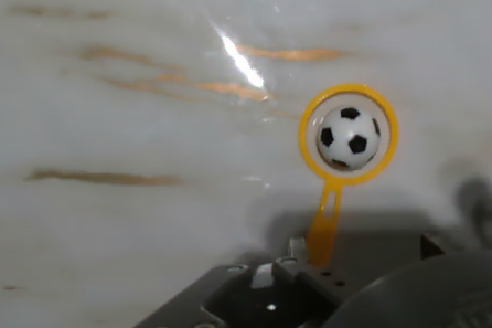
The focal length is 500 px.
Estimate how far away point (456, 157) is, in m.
0.302
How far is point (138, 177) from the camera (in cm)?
29.6
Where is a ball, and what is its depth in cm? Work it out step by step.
Position in the image: (350, 130)
Opposite edges: (349, 106), (349, 169)
Size in pixels = 169 - 106 = 63 px
Actual size ≈ 3.4 cm
Depth = focal length * actual size / size in pixels = 500 * 3.4 / 63 = 27.0 cm
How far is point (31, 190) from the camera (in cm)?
29.4
